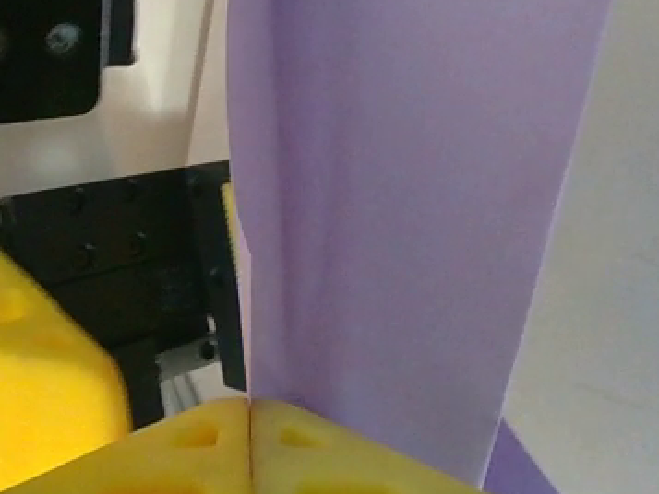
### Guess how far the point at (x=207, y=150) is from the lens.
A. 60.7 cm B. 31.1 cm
A.

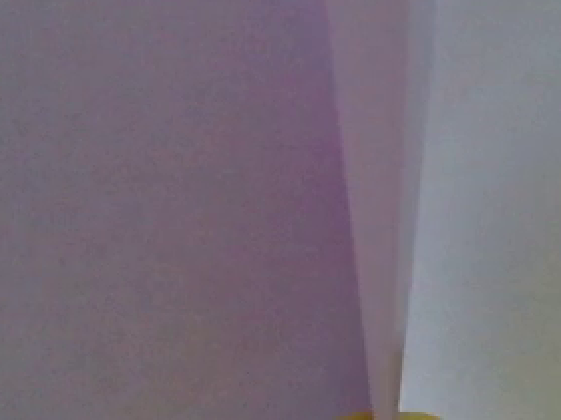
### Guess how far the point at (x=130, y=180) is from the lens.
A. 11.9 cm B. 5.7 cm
A.

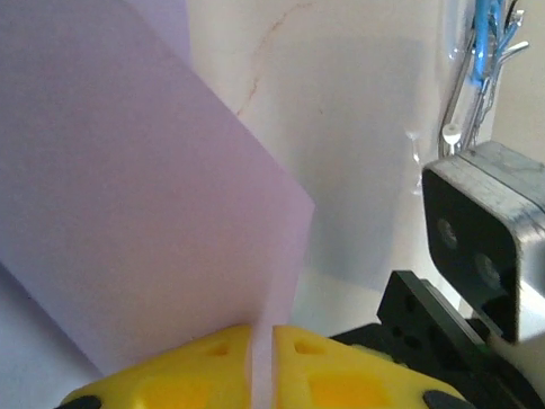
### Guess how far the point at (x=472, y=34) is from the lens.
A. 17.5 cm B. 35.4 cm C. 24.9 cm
B.

